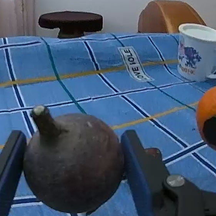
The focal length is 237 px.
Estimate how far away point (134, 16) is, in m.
2.44
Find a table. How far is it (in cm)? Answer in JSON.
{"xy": [41, 75], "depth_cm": 41.2}
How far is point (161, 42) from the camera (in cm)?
50.6
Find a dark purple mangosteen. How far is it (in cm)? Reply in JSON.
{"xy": [74, 169], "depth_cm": 8.9}
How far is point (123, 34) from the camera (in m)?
0.51
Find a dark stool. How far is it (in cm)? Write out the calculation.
Location: (70, 22)
Opposite edges: (38, 24), (102, 24)
Span in pixels = 102 - 38 = 64 px
True span ~ 58.4 cm
Depth = focal length * true span / span in pixels = 237 * 58.4 / 64 = 216.3 cm
